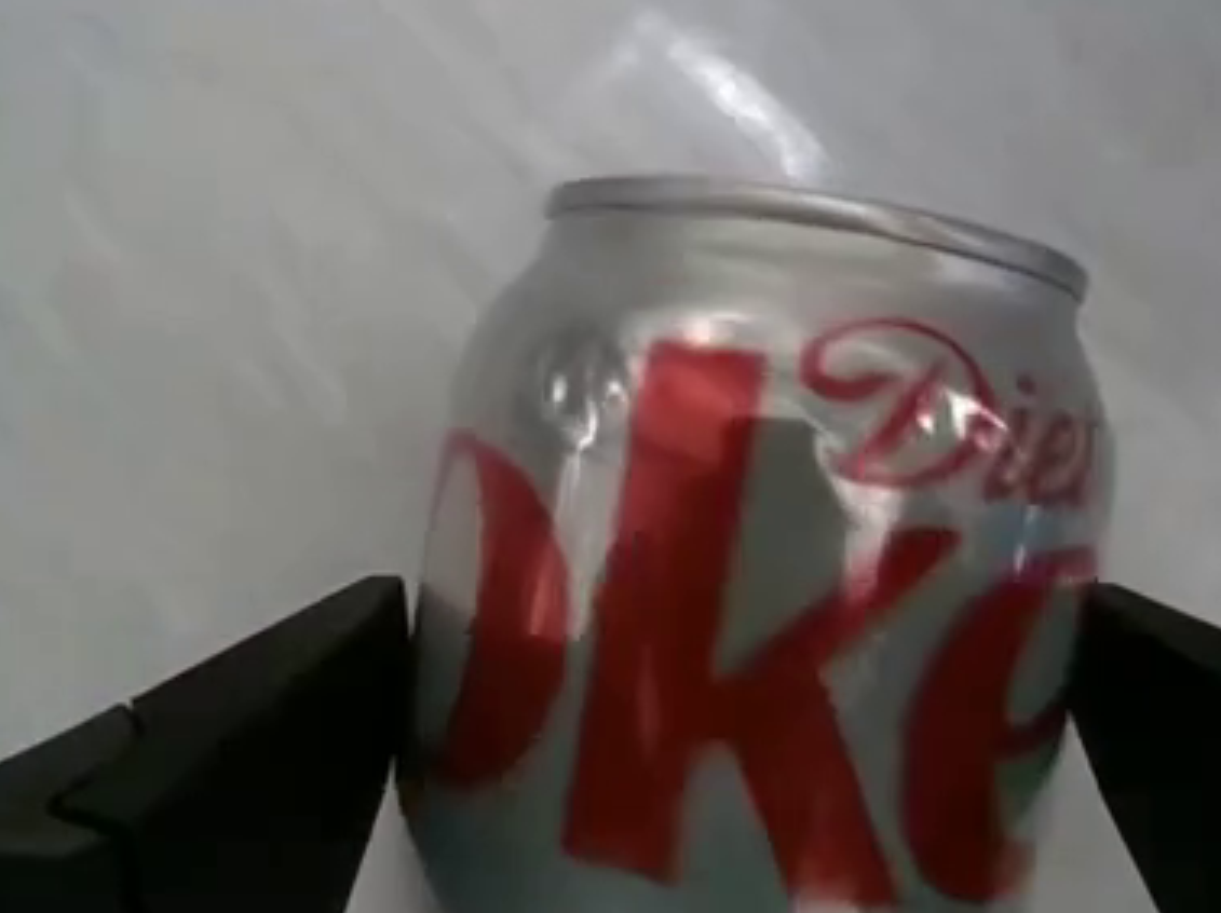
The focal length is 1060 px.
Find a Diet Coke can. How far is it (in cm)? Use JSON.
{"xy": [778, 477], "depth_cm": 8.5}
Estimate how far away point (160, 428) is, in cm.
14.9
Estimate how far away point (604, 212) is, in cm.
9.5
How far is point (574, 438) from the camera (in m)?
0.088
